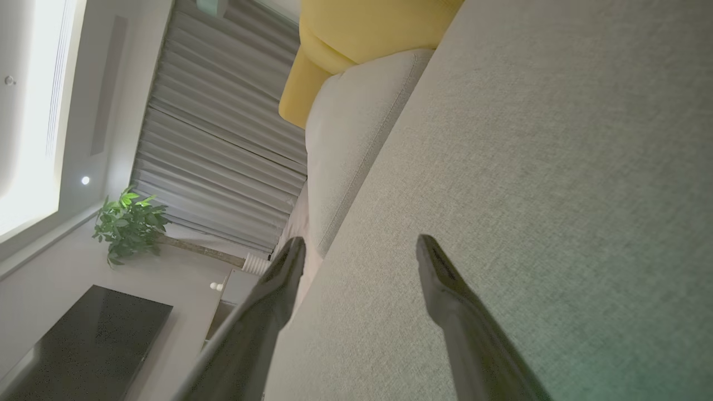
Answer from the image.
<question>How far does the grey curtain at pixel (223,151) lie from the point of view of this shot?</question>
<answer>3.50 m</answer>
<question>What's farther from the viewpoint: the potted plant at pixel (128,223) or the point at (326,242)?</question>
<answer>The potted plant at pixel (128,223)</answer>
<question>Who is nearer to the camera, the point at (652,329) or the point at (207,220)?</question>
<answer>The point at (652,329)</answer>
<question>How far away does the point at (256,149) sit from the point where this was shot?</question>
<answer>3.56 m</answer>
